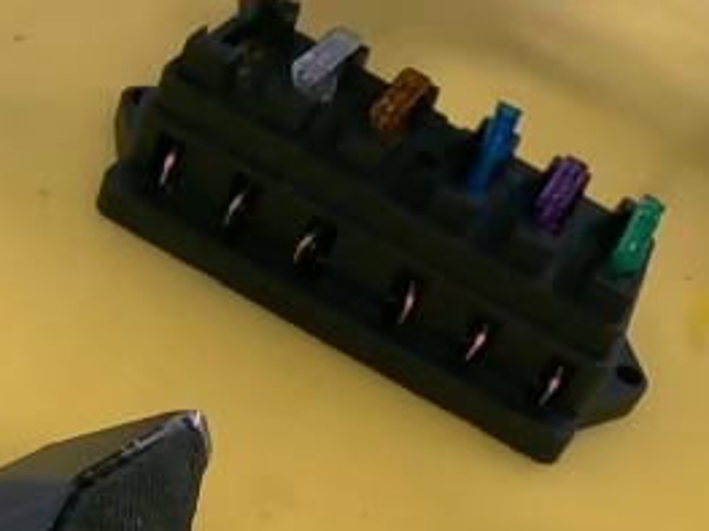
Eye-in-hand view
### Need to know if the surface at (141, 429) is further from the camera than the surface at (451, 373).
no

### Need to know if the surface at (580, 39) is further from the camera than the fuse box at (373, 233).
yes

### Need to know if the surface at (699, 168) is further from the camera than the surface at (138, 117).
yes

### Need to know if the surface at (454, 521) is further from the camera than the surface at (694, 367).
no

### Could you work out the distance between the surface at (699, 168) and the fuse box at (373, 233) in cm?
14.8

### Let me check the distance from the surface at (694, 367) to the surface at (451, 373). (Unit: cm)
7.3

